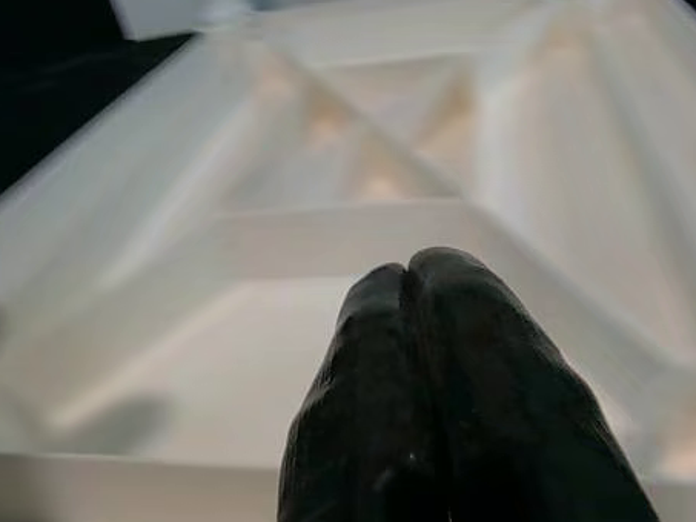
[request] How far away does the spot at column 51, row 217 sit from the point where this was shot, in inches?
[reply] About 11.4 in
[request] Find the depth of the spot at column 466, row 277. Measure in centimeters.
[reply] About 8.0 cm
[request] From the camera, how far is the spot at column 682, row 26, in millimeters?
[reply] About 352 mm
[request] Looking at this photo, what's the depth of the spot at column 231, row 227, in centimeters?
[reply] About 26.5 cm
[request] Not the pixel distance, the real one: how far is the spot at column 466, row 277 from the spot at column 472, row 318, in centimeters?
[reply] About 1.0 cm
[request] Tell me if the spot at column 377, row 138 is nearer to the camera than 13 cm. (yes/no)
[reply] No
